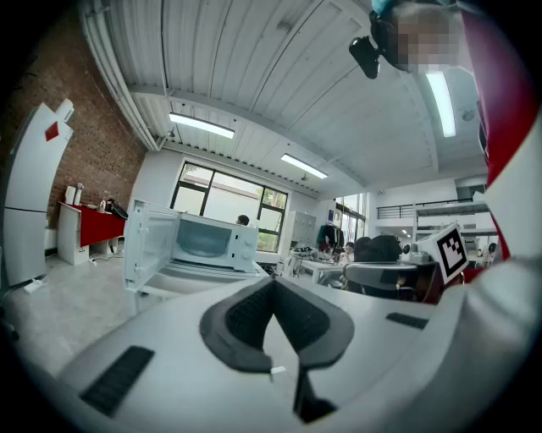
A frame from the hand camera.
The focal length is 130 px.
By my estimate, the surface at column 224, row 247 is 0.66 metres from the camera.
Checking the surface at column 352, row 209 against the surface at column 247, row 182, the farther from the camera turns out to be the surface at column 352, row 209.
From the viewpoint of this photo, the surface at column 229, row 118 is 1.94 metres away.
In this image, the depth of the surface at column 234, row 218 is roughly 3.68 metres.
From the lens, the surface at column 251, row 240 is about 0.68 metres away.
The surface at column 248, row 276 and the surface at column 224, row 247 are 0.20 metres apart.
